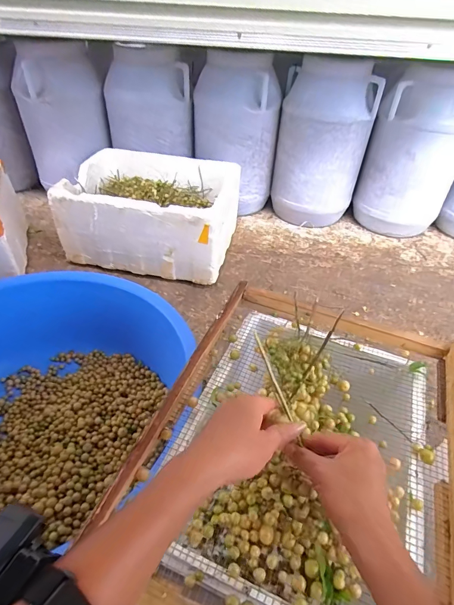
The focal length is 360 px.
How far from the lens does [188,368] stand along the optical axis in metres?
0.627

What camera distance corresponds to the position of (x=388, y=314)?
4.269 feet

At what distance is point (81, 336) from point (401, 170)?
1.349 meters

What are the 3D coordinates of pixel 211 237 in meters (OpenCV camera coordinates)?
(-0.050, -0.212, 1.169)

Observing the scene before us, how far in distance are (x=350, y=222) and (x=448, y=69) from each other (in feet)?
2.188

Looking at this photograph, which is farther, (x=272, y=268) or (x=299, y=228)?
(x=299, y=228)

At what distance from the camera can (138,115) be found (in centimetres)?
137.3

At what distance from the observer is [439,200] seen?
62.13 inches

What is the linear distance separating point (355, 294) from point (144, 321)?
31.82 inches

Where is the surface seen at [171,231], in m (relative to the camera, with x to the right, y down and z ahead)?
(-0.181, -0.230, 1.158)

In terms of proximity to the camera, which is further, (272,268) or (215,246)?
(272,268)

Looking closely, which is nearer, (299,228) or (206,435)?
(206,435)

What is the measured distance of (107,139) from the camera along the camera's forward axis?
1.512 metres

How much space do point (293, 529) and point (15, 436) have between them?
0.691 m

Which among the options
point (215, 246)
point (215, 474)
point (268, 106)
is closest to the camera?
point (215, 474)

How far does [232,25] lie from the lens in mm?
1346

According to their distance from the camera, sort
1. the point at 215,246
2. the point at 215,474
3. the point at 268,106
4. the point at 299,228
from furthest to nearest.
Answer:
the point at 299,228 → the point at 268,106 → the point at 215,246 → the point at 215,474

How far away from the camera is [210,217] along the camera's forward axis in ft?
3.718

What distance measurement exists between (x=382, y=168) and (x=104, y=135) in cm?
116.1

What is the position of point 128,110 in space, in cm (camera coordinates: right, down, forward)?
(-37.5, -73.6, 136.4)

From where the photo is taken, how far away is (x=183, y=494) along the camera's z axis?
28.5 cm

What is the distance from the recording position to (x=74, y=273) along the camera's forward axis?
93.8cm

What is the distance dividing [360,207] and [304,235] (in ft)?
0.977
